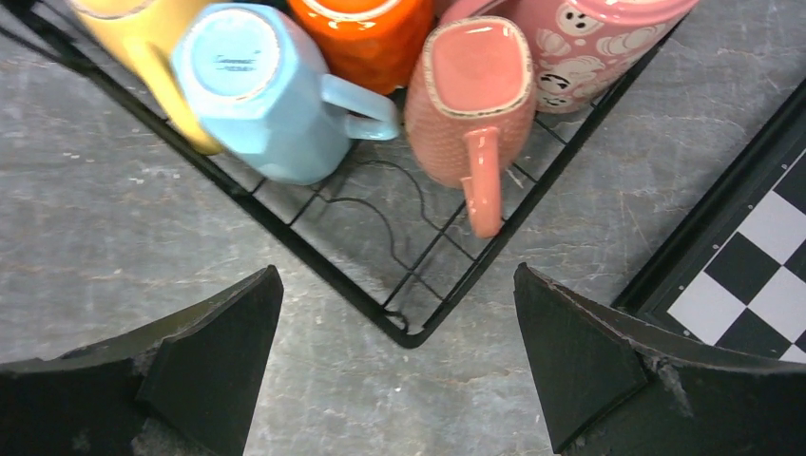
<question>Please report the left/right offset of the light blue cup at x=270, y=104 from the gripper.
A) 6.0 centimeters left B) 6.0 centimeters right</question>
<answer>A)</answer>
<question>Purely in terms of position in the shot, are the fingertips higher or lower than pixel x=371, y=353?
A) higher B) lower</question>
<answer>A)</answer>
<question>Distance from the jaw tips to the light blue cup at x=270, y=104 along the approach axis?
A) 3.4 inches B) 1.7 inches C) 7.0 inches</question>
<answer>A)</answer>
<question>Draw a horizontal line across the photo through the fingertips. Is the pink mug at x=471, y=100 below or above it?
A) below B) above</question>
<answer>B)</answer>
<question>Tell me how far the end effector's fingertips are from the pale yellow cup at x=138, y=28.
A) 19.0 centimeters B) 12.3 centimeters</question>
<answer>A)</answer>
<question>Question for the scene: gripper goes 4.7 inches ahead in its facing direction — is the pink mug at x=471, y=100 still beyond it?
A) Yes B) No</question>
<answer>B)</answer>
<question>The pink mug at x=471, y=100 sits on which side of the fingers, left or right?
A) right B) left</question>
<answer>A)</answer>
